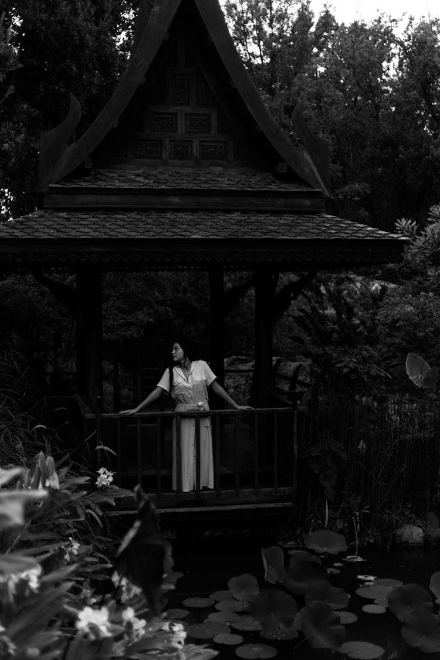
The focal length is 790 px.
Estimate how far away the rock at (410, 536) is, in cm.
761.3
